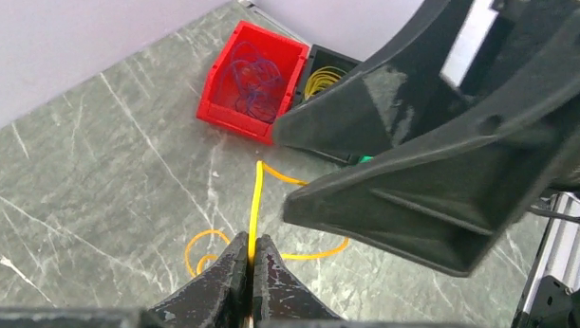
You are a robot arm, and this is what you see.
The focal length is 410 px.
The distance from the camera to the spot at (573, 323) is 0.500 meters.
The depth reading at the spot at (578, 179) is 0.184 meters.
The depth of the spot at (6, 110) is 0.534 meters.
